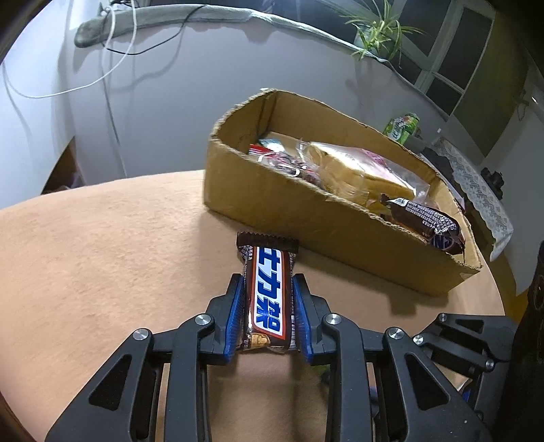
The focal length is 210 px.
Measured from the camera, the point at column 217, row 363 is 0.066 m away.
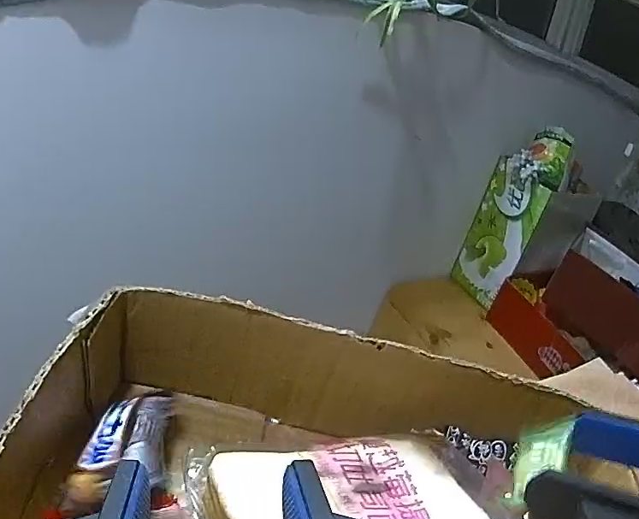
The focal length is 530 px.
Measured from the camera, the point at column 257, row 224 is 0.643 m away.
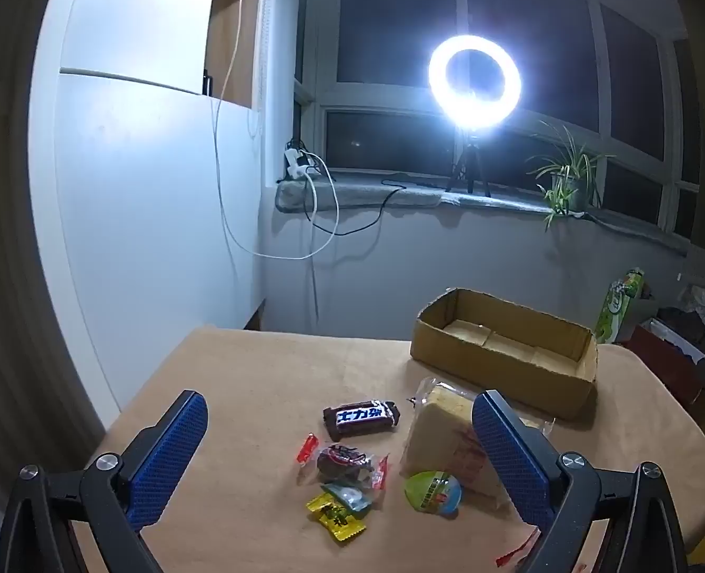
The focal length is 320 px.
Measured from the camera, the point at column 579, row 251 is 0.801 m away.
